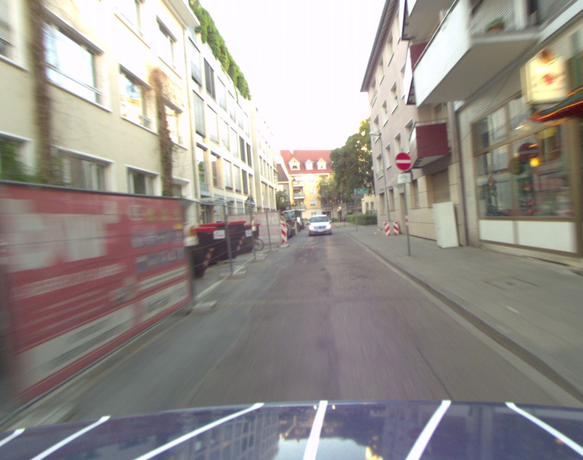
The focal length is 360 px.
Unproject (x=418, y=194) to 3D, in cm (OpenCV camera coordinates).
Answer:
(608, -168, 1672)

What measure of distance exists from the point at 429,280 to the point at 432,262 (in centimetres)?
256

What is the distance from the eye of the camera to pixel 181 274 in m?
6.13

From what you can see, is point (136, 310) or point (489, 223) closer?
point (136, 310)

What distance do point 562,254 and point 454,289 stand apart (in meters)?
2.29

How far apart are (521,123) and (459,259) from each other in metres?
3.81

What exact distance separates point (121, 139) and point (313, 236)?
16.0 metres

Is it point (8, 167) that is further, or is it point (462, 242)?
point (462, 242)

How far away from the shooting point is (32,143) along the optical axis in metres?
9.84

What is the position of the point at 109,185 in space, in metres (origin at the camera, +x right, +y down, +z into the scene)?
(-6.27, -1.58, 13.29)

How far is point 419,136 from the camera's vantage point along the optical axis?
11581 mm

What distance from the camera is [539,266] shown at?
7.36 meters

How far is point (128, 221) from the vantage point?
4.79 metres

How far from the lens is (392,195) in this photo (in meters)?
23.2

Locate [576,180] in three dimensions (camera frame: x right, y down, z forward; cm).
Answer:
(506, -88, 596)

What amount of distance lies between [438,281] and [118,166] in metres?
11.7

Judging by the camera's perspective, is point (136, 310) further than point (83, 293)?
Yes

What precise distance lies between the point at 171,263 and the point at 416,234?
536 inches

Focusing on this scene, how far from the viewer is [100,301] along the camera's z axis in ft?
13.4

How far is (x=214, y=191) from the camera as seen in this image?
81.5 ft

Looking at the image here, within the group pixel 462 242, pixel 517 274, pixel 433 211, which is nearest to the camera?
pixel 517 274

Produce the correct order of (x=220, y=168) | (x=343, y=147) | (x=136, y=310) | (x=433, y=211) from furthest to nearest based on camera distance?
(x=343, y=147), (x=220, y=168), (x=433, y=211), (x=136, y=310)

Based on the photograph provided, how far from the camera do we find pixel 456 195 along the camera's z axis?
11.3 metres
